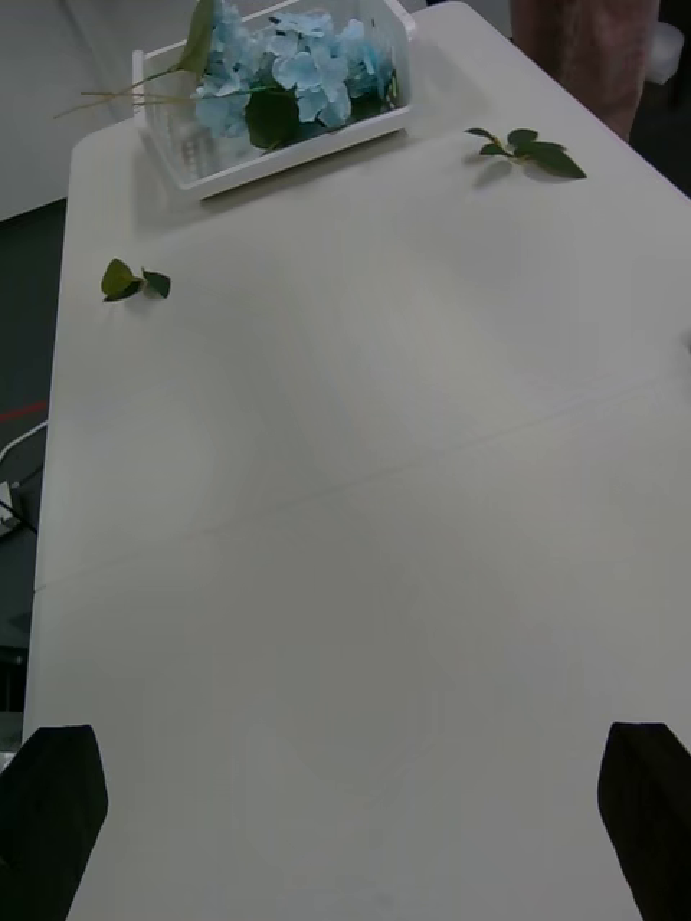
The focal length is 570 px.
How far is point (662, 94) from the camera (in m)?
1.967
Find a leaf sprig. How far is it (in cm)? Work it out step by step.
Location: (118, 279)
Endpoints: (102, 280), (170, 280)
Apparent span = 170 - 102 = 68 px
Physical span ≈ 8.0 cm
Depth = focal length · physical span / apparent span = 570 · 8.0 / 68 = 67.1 cm
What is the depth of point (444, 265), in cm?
61.4
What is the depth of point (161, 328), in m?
0.664
